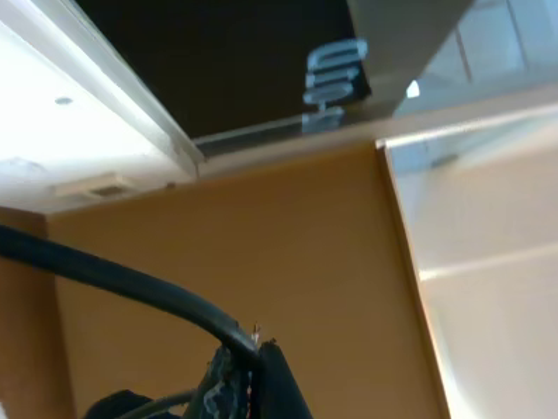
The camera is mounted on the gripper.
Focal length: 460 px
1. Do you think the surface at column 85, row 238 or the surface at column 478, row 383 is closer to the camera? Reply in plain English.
Between the surface at column 85, row 238 and the surface at column 478, row 383, the one closer to the camera is the surface at column 85, row 238.
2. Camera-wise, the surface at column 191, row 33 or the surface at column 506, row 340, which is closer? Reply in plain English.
Depth-wise, of the surface at column 191, row 33 and the surface at column 506, row 340, the nearer is the surface at column 191, row 33.
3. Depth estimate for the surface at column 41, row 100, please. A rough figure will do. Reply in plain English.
The surface at column 41, row 100 lies at roughly 18 inches from the camera.
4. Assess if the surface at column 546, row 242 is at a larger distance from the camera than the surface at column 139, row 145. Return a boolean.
True
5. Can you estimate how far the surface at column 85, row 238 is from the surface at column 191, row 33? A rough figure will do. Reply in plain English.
Going straight from the surface at column 191, row 33 to the surface at column 85, row 238 covers 26 inches.
